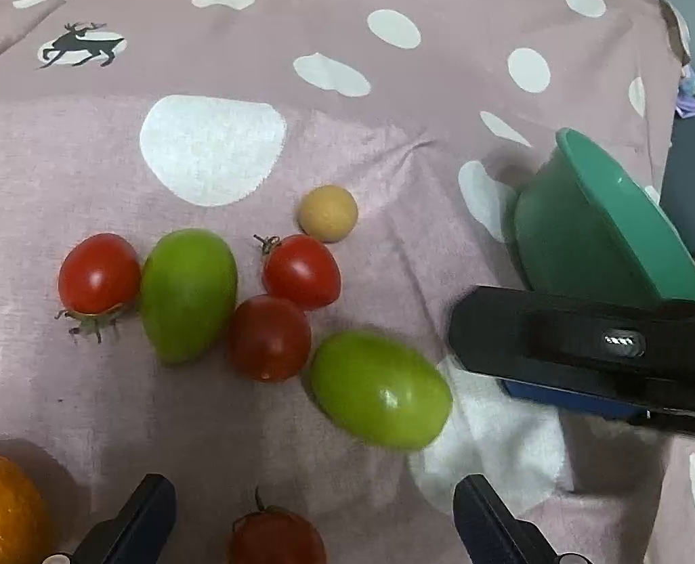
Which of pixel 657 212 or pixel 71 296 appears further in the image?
pixel 657 212

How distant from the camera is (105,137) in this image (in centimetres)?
15.3

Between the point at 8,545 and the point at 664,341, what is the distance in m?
0.141

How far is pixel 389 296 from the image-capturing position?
7.19 inches

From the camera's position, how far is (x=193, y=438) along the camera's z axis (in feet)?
0.384

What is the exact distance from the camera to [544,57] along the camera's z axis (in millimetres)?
489

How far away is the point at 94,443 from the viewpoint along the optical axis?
0.102m

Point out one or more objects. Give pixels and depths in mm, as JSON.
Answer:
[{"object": "red tomato", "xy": [277, 559], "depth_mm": 88}]

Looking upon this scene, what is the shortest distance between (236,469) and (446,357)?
91mm

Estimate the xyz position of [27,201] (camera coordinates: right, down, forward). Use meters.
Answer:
(-0.125, -0.040, 0.130)

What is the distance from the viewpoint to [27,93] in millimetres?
174

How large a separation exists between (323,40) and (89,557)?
0.422 metres

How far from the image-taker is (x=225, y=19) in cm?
32.8

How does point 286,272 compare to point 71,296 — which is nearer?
point 71,296

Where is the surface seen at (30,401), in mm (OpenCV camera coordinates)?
(-100, 33, 99)

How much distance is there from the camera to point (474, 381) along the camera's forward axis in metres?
0.154

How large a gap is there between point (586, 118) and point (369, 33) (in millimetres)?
327

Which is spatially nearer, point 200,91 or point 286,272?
point 286,272
